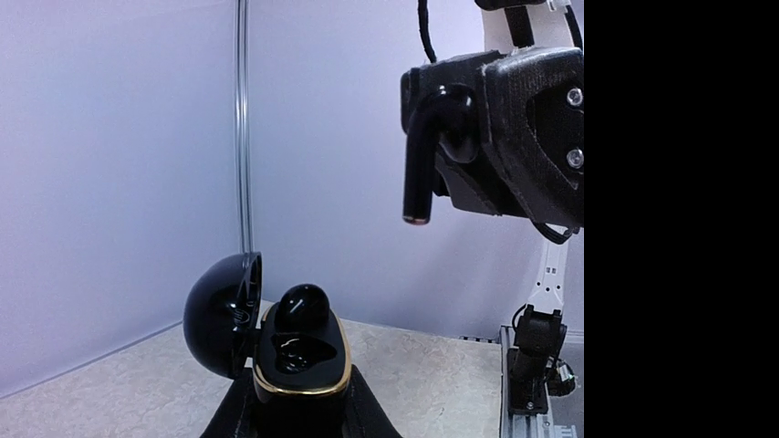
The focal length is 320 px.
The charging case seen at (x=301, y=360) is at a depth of 7.1 centimeters.
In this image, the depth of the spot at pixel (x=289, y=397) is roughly 6.0 centimeters.
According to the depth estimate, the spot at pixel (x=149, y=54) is 64.0 centimeters from the camera.
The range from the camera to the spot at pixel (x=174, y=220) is 75.6 centimeters.
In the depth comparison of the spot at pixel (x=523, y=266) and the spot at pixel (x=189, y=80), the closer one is the spot at pixel (x=523, y=266).
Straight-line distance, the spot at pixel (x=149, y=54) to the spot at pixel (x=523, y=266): 98.0 centimeters.
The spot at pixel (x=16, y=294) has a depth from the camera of 42.7 centimeters.
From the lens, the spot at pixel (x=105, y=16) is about 52.1 centimeters away.
